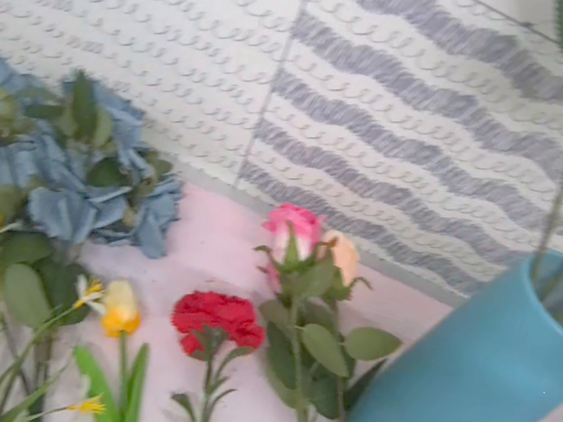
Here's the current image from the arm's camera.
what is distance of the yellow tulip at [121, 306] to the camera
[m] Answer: Roughly 0.409 metres.
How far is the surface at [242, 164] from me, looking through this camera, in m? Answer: 0.590 metres from the camera.
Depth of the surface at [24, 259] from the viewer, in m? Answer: It's about 0.397 metres away.
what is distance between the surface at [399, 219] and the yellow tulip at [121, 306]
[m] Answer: Estimated: 0.315 metres.
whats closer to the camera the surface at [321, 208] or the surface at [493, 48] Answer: Looks like the surface at [493, 48].
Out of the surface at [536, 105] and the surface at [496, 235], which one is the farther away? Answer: The surface at [496, 235] is further away.
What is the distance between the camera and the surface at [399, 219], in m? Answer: 0.583 metres or so.
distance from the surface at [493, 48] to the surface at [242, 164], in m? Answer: I'd say 0.270 metres.
